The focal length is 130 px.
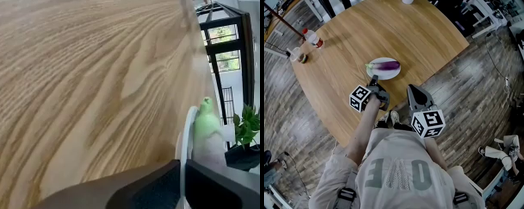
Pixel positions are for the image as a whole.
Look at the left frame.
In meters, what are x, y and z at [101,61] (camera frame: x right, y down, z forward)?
(-0.023, -0.032, 0.102)

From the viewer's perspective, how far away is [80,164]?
0.084m

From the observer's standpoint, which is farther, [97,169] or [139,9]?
[139,9]

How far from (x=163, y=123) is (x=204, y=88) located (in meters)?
0.310

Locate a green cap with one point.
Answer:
(204, 122)

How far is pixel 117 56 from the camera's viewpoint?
0.375 ft

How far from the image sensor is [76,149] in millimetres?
84

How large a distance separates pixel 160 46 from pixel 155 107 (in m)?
0.090

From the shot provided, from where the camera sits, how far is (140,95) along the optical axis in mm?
134

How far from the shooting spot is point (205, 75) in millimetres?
443

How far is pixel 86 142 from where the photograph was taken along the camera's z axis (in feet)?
0.293

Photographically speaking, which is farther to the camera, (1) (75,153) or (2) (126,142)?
(2) (126,142)

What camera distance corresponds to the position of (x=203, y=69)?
0.409 meters

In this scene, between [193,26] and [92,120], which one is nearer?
[92,120]

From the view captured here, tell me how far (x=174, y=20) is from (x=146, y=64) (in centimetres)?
15.7

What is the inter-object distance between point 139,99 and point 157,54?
0.247ft

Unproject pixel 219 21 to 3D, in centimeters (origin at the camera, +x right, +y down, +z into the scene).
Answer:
(41.5, -43.6, 48.0)

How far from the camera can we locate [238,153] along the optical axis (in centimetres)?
85.1
